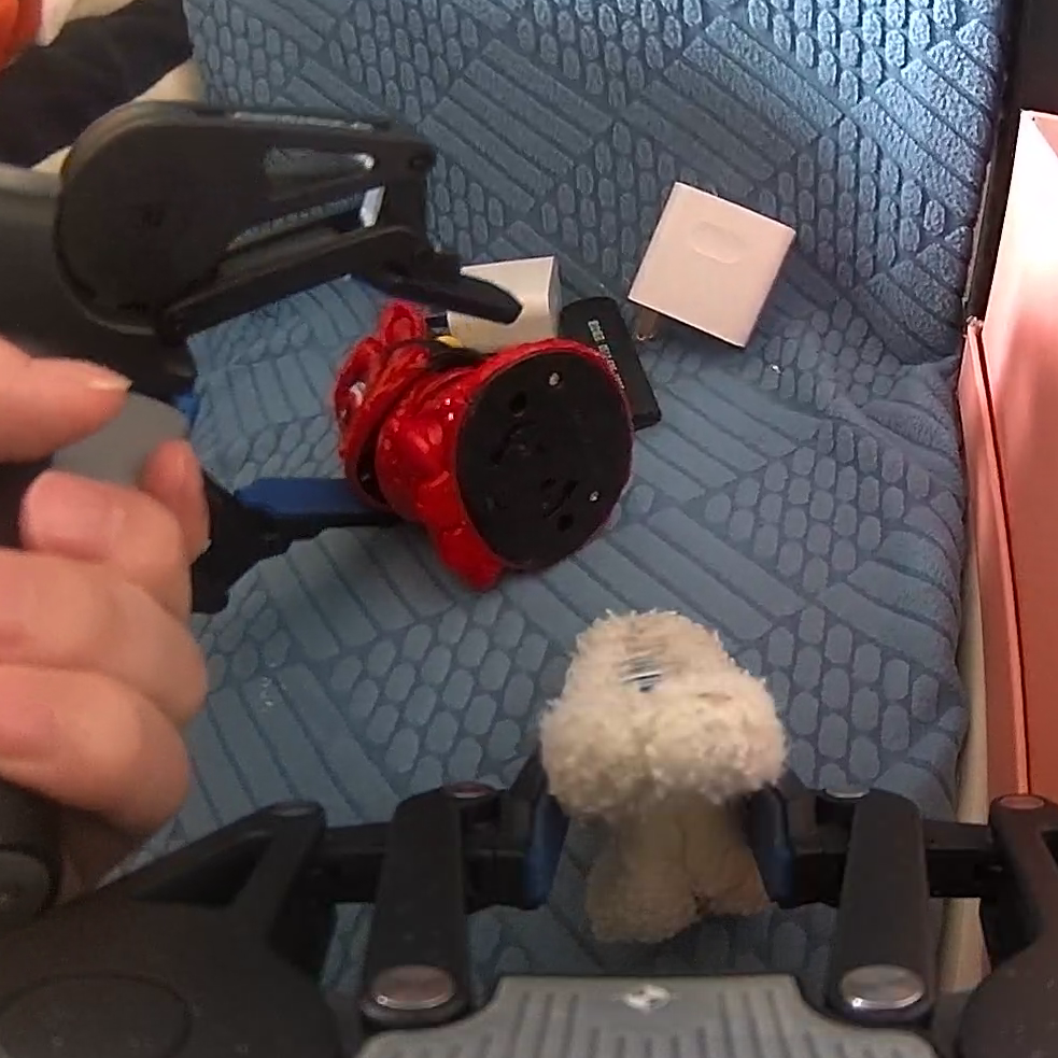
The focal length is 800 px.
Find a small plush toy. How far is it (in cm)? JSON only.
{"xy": [658, 733], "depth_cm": 10.7}
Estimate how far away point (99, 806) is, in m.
0.091
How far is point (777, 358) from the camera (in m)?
0.302
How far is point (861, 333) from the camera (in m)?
0.304
